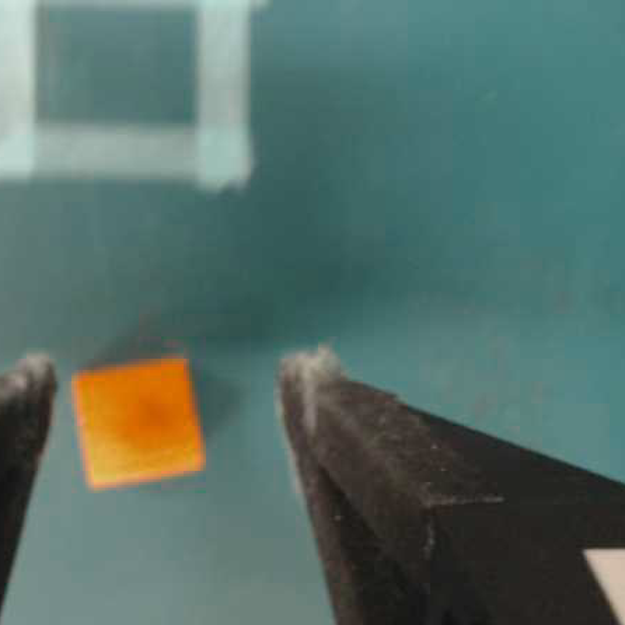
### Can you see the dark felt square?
Nope.

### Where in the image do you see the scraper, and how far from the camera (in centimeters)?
Scraper not found.

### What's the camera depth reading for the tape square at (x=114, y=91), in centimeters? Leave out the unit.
23.4

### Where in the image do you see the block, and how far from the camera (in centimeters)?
(x=139, y=419), 20.6 cm

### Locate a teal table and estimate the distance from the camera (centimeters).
(x=436, y=168), 23.8 cm

